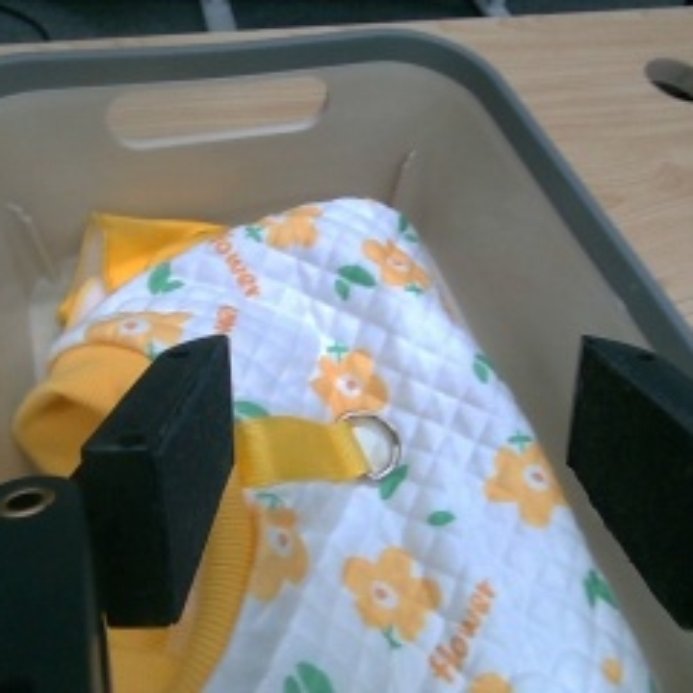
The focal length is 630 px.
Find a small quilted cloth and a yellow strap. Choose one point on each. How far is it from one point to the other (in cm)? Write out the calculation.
Small quilted cloth: at (423, 584), depth: about 18.7 cm
Yellow strap: at (295, 449), depth: about 19.0 cm
Gap across the image: about 5.5 cm
Depth gap = 19.0 - 18.7 = 0.3 cm
Distance = sqrt(gap across the image^2 + depth gap^2) = sqrt(5.5^2 + 0.3^2) = 5.5 cm
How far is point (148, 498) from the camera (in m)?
0.072
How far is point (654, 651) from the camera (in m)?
0.199
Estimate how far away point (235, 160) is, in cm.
25.2
